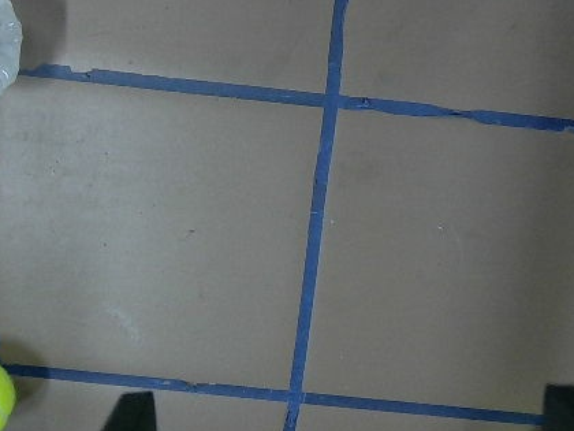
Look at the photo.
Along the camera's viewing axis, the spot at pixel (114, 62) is 45.2cm out.
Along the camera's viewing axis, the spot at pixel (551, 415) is 14.3cm out.
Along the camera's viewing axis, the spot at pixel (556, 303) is 49.5cm out.
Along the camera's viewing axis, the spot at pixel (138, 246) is 48.9cm out.
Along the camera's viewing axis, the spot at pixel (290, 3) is 43.8cm out.
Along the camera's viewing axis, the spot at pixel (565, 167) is 46.6cm out.
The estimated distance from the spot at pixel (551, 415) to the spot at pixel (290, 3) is 35.8cm.
